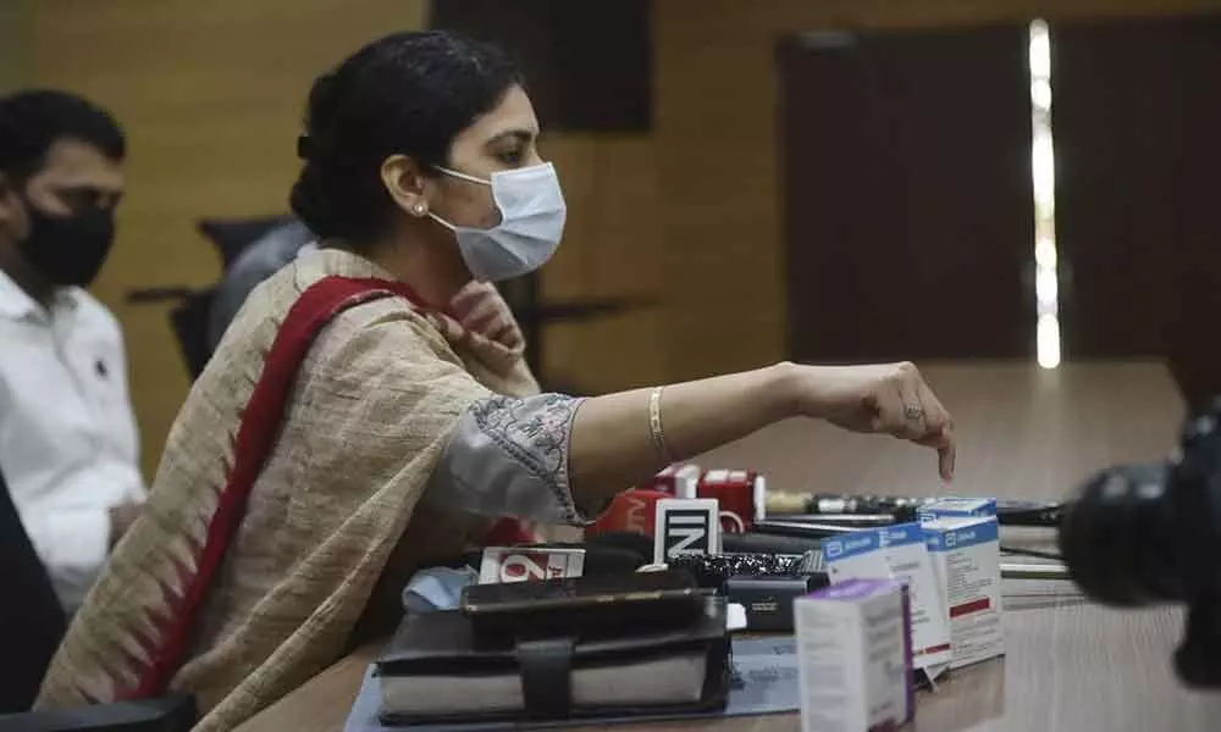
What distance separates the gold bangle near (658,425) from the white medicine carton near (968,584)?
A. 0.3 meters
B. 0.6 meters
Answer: A
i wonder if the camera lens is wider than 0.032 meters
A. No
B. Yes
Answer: B
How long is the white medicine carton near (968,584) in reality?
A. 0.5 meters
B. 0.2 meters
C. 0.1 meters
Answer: C
